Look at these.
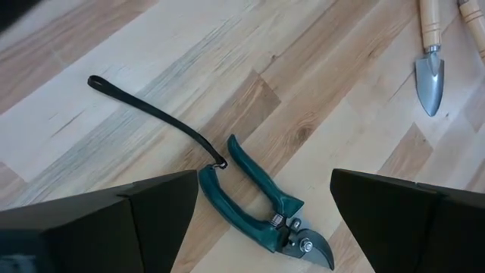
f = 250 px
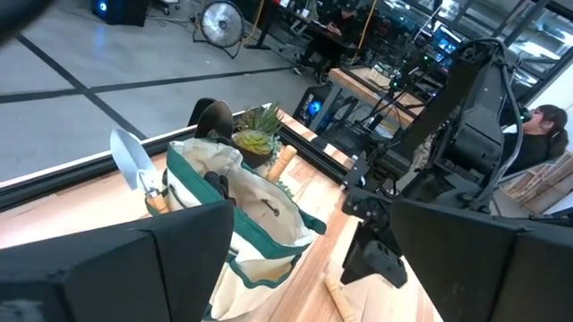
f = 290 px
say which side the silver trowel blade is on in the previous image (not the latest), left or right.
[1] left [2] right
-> [2]
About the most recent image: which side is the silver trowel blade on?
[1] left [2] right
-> [1]
